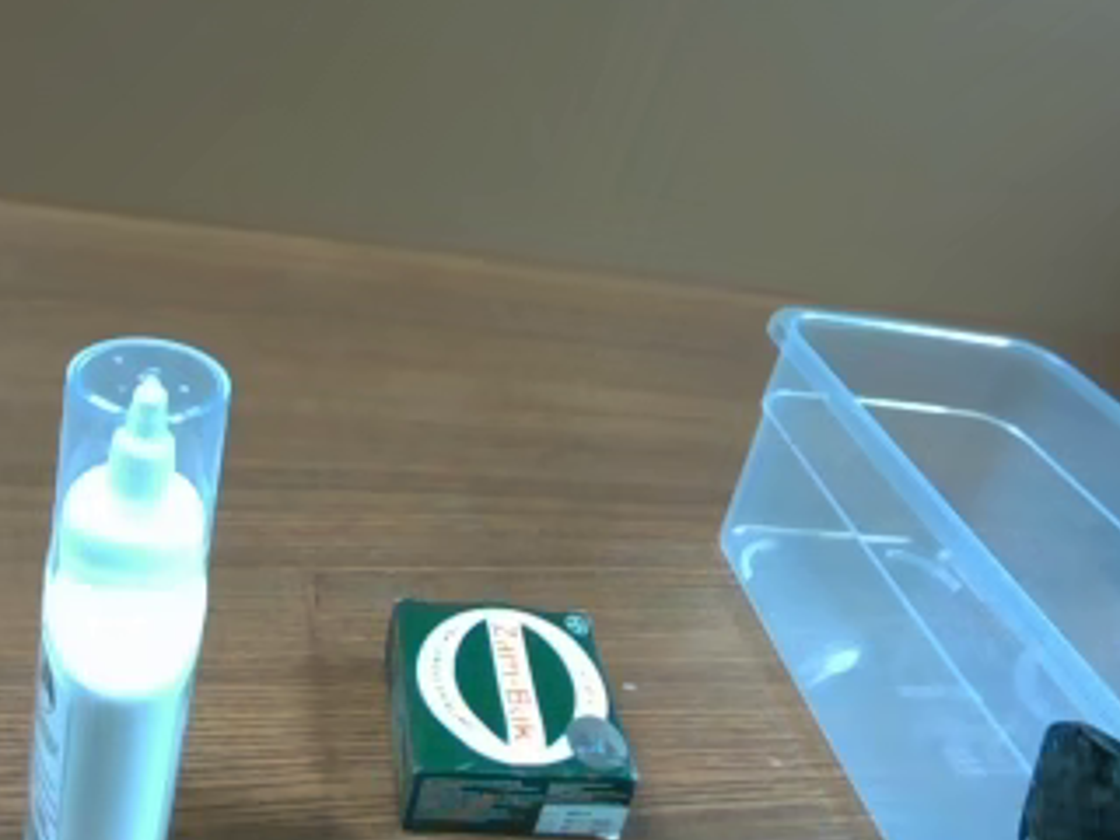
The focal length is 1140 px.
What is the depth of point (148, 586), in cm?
20.7
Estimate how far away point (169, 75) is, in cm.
55.3
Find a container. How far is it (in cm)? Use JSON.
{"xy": [946, 421], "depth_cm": 45.0}
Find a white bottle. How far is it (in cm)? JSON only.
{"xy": [145, 397], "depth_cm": 20.4}
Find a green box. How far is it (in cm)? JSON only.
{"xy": [509, 747], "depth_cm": 30.3}
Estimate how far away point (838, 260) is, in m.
0.698
